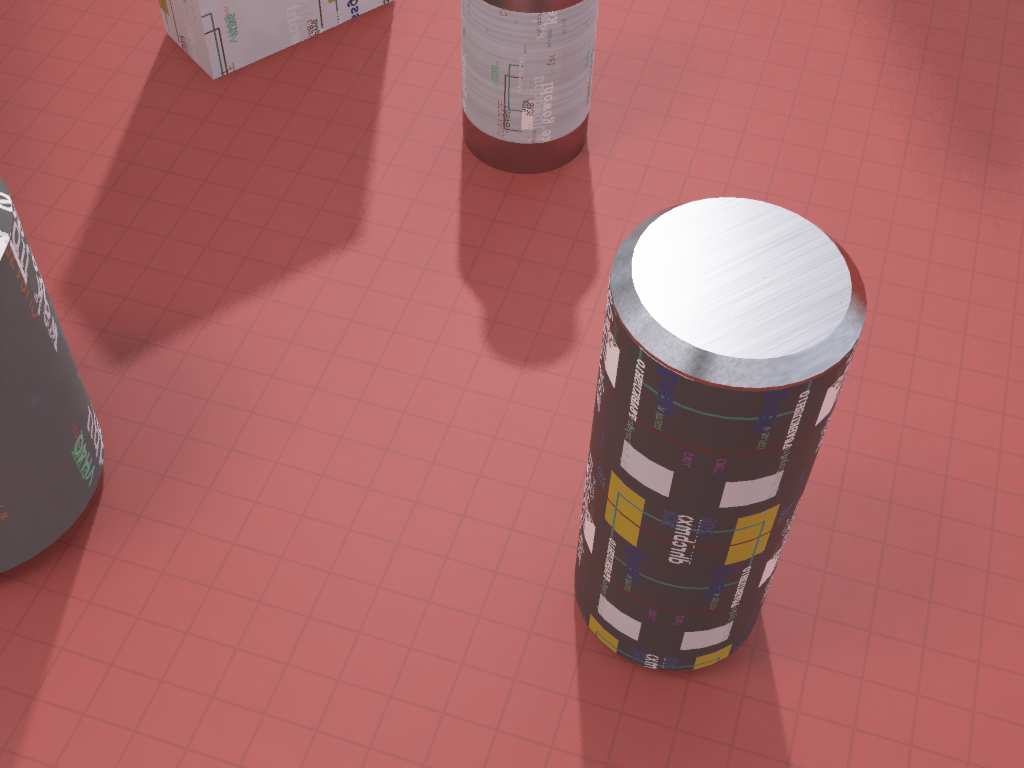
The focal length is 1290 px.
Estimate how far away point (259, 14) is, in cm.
49.7
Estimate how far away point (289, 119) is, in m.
0.491
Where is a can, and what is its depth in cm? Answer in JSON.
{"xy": [707, 422], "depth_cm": 26.1}
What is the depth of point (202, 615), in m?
0.361
